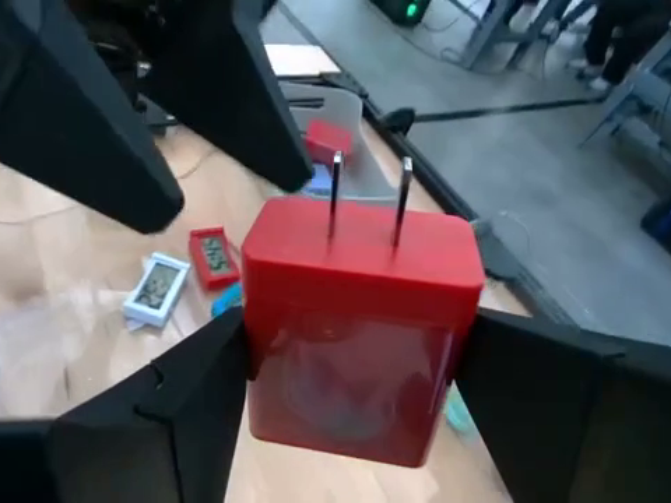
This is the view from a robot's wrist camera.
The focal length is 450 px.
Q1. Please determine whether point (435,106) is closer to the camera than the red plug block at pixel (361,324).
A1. No

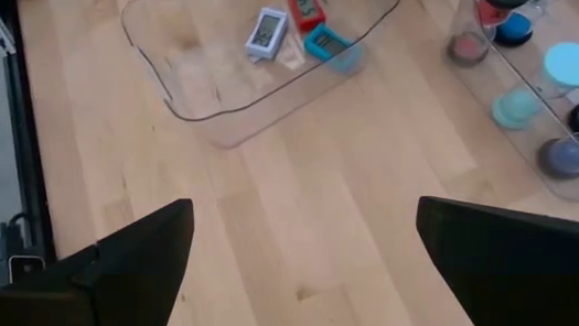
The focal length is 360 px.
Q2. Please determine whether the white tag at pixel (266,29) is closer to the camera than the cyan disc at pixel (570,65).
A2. No

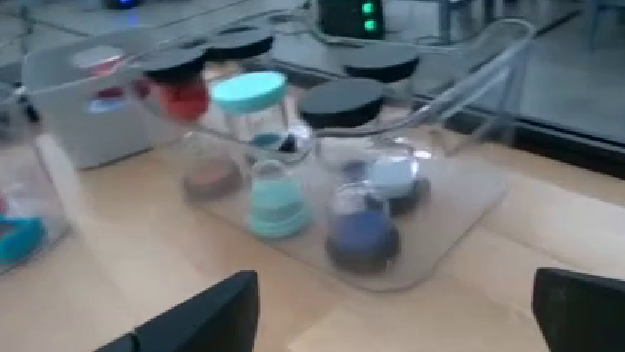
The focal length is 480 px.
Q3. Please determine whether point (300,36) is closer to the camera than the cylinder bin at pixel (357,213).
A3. No

